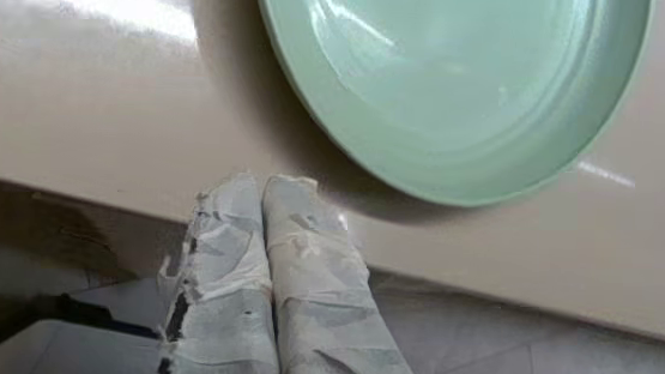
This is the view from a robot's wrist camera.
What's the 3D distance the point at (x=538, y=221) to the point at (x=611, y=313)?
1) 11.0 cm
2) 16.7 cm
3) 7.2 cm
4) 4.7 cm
3

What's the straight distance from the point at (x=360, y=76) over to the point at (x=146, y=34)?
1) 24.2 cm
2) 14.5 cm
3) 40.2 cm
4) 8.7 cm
4

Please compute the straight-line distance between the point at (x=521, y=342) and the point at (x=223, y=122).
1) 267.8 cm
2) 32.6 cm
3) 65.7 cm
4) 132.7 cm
4

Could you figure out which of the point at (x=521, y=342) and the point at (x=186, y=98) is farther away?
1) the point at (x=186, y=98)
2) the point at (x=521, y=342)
2

